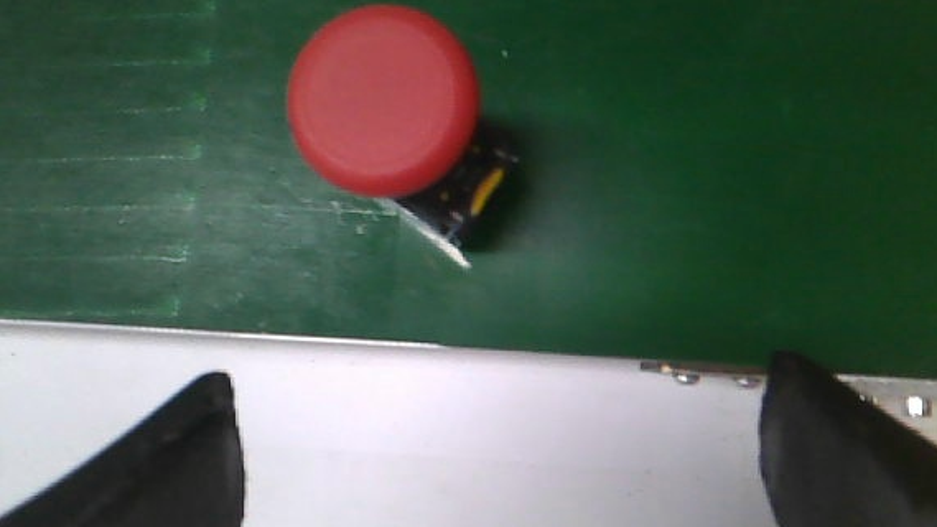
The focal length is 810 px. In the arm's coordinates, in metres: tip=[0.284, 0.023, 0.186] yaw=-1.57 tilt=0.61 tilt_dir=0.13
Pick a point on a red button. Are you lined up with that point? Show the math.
Red button: pixel (384, 99)
Going straight down, the gripper lands at: (558, 414)
Gap right in the image ~ -0.027 m
Gap up in the image ~ 0.062 m
Image right, in the arm's axes = (cos(yaw), sin(yaw)) = (cos(-1.57), sin(-1.57)) = (0.001, -1.000)
Image up, in the arm's axes = (-sin(yaw), cos(yaw)) = (1.000, 0.001)
Move = gap right * image right + gap up * image up = -0.027 * (0.001, -1.000) + 0.062 * (1.000, 0.001) = (0.062, 0.027) m
Goal = tip + move = (0.284, 0.023) + (0.062, 0.027) = (0.346, 0.050) m
Distance to move = sqrt(0.062**2 + 0.027**2) = 0.068 m
Lined up (within 0.02 m)? 0.068 >= 0.02, so no
